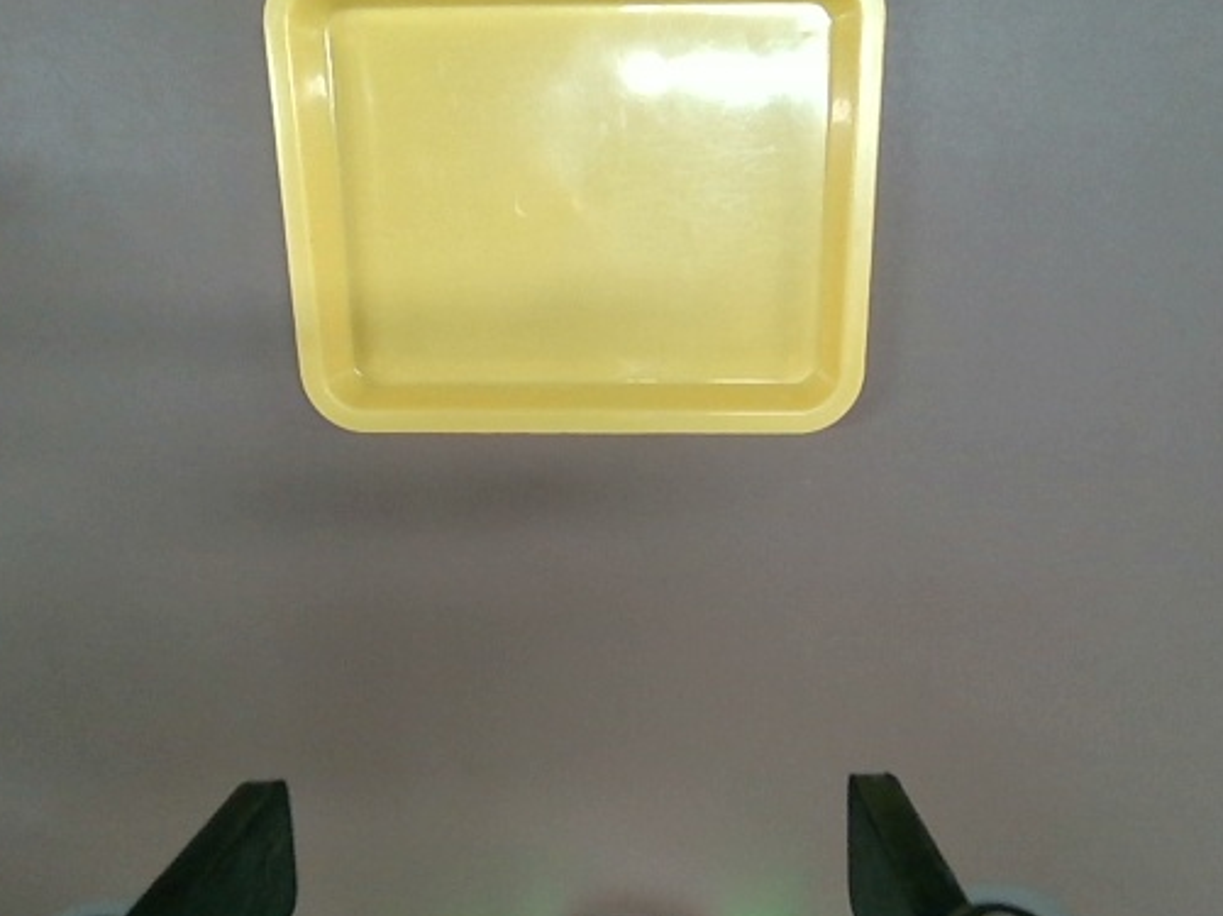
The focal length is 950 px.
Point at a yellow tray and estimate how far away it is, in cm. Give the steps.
Location: (582, 169)
Edges: (281, 188), (872, 188)
Size in pixels = 872 - 281 = 591 px
Actual size ≈ 33.1 cm
Distance = focal length * actual size / size in pixels = 950 * 33.1 / 591 = 53.2 cm
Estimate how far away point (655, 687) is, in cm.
63.5
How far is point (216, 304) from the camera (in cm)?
57.9
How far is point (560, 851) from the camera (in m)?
0.675
